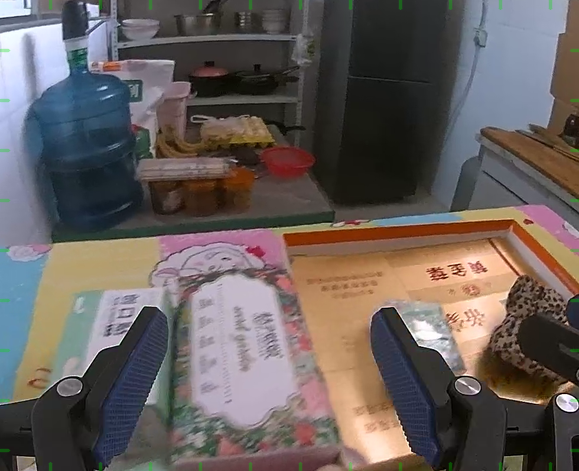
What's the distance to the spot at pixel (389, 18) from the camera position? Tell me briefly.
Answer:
Roughly 1.56 m from the viewpoint.
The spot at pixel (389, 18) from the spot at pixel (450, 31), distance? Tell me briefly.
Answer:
Around 0.55 m, point to point.
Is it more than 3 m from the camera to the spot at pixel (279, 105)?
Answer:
No.
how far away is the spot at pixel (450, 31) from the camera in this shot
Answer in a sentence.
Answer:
The depth is 1.80 m.
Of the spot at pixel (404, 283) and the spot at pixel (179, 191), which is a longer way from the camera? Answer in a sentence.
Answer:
The spot at pixel (179, 191) is the farther one.
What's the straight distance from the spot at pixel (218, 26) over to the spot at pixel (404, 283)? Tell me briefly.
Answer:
About 1.87 m.
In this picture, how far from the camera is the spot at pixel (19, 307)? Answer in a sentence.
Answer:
It's 0.27 m away.
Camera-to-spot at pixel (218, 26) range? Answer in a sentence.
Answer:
That's 1.72 m.
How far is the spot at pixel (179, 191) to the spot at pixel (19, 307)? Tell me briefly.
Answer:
About 0.70 m, straight-line.
